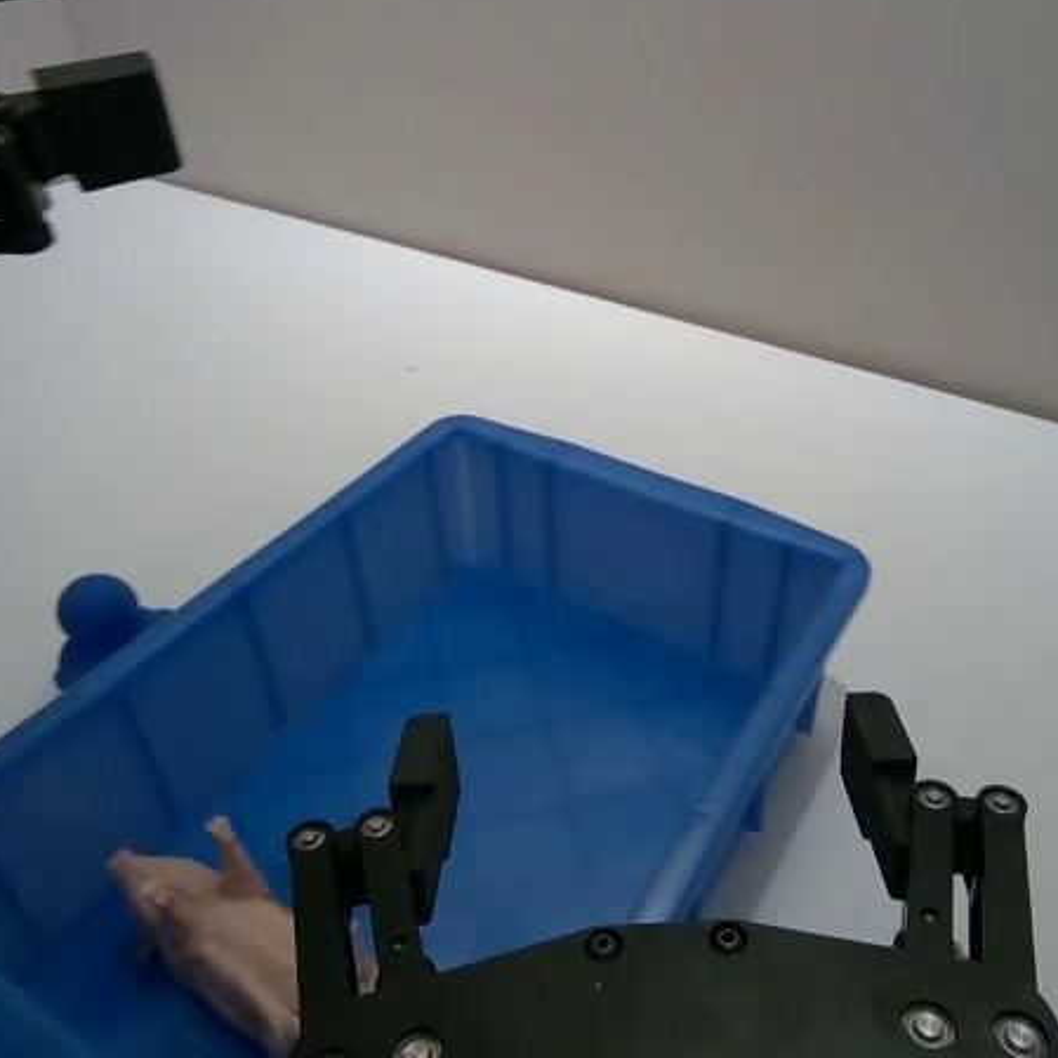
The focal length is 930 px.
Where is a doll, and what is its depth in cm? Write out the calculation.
Position in the image: (229, 929)
Opposite edges: (173, 973), (276, 903)
Size in the image = √((276 − 173)² + (973 − 903)²) = 125 px
True size ≈ 3.2 cm
Depth = focal length × true size ÷ size in the image = 930 × 3.2 ÷ 125 = 23.8 cm
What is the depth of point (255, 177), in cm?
72.5
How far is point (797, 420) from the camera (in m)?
0.499
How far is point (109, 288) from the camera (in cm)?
60.6
